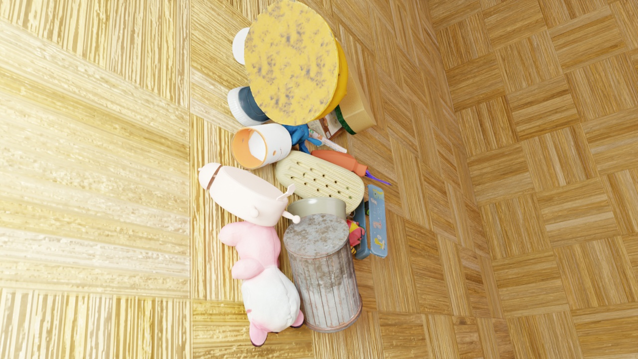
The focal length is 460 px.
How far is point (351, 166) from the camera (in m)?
1.152
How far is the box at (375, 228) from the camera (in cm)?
125.1
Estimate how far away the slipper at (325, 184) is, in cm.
107.8
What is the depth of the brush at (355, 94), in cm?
131.2
